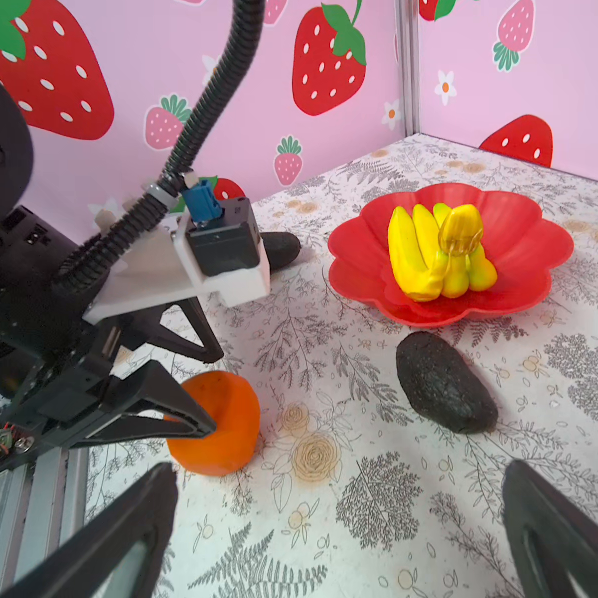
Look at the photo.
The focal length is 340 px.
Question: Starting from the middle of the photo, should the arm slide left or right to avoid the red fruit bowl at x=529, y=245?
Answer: Left

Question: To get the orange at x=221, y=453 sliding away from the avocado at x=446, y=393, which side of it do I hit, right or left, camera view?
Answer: Right

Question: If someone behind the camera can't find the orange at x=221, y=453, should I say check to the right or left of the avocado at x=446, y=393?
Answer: Left

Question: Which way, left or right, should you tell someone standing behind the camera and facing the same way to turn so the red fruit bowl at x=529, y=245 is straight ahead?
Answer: Right

